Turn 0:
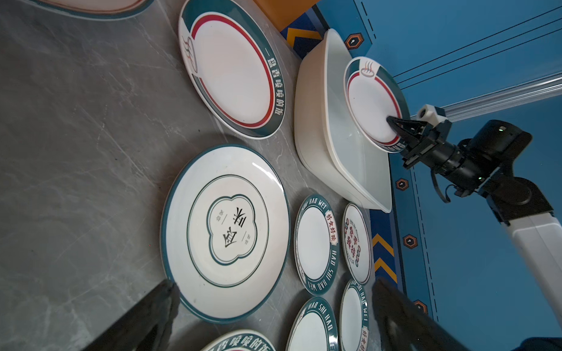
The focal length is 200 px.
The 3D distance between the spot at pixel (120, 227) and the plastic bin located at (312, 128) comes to 309 millimetres.
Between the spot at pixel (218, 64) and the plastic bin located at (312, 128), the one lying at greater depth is the plastic bin located at (312, 128).
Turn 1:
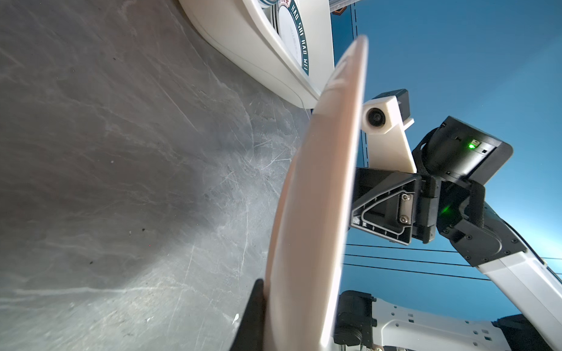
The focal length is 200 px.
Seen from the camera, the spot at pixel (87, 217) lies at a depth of 133 millimetres.
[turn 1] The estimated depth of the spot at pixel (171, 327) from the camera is 183 millimetres.
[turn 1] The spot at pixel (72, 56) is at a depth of 130 millimetres.
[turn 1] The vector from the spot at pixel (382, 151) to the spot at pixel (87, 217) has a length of 261 millimetres.
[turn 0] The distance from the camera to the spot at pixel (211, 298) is 227 millimetres.
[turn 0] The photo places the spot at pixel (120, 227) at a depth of 178 millimetres.
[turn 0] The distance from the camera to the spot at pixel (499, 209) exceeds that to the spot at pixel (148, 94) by 151 millimetres.
